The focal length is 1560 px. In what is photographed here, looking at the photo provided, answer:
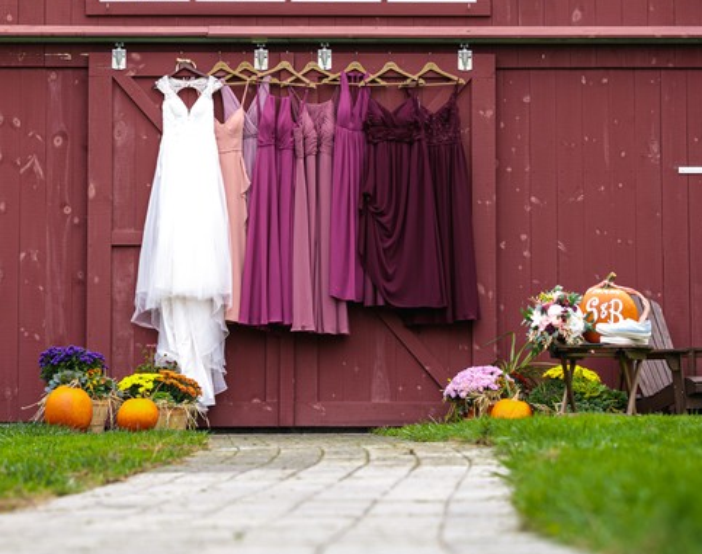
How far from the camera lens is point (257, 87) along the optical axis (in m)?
11.1

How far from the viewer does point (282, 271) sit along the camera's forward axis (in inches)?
428

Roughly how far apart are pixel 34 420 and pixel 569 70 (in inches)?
178

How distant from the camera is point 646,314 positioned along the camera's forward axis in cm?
1007

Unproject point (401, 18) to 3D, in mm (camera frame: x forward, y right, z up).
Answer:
(11224, 367, 1864)

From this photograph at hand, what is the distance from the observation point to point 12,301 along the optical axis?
11071mm

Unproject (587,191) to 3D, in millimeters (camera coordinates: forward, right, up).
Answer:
(11307, 1702, 619)

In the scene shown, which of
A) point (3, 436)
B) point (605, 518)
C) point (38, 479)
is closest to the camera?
point (605, 518)

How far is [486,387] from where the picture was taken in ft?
34.0

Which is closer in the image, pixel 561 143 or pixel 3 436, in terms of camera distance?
pixel 3 436

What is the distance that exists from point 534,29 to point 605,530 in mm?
8451

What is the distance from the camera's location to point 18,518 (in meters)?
4.04

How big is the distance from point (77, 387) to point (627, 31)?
15.1 ft

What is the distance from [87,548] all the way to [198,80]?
822 centimetres

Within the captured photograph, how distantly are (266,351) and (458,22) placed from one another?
2.73m

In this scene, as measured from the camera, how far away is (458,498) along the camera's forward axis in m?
4.42

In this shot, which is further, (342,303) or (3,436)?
(342,303)

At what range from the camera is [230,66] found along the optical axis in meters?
11.1

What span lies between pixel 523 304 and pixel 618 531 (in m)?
8.32

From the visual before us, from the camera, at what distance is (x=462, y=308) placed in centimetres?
1095

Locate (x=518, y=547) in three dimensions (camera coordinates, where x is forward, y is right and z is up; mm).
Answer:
(3140, 329, -533)

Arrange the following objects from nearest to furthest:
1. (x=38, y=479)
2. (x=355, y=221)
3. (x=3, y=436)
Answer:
(x=38, y=479), (x=3, y=436), (x=355, y=221)

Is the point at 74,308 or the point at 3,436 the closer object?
the point at 3,436
